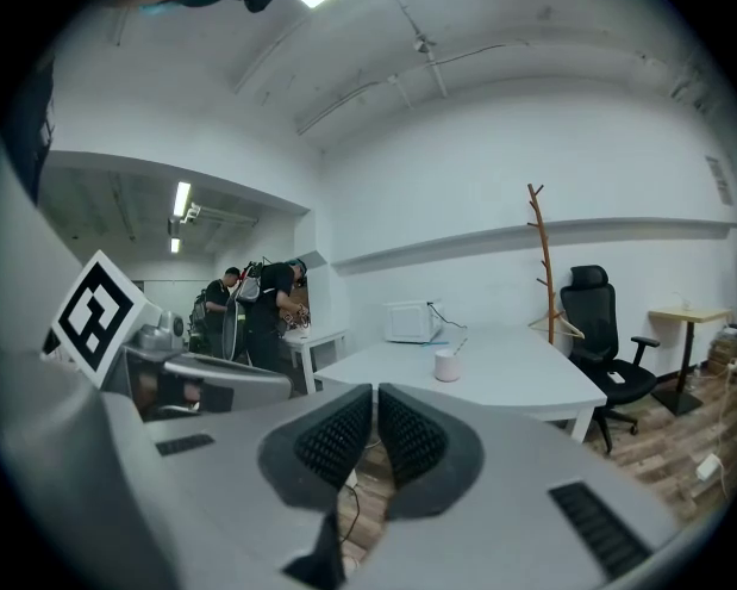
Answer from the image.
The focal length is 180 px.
1. which of the spot at (447, 181) and the cup seen at (448, 367) does the camera see from farther away
Tell me briefly.
The spot at (447, 181) lies farther out.
2. The spot at (304, 243) is how far from the camera? Tell me briefly.
Maybe 2.02 meters.
3. Tell me how far into the scene the spot at (293, 147) sits, measured from the camera. Tell me briefly.
Maybe 1.77 meters.
4. Find the real distance, not the image one, between the cup seen at (448, 367) and the spot at (447, 181). Tell me briefly.
~1.48 meters
5. From where this photo was taken, how far away is the spot at (412, 349)? Tell me briefly.
0.94 meters from the camera.
6. From this vantage point, how far off is the spot at (345, 269)? Tell me briefly.
The camera is 2.08 meters from the spot at (345, 269).
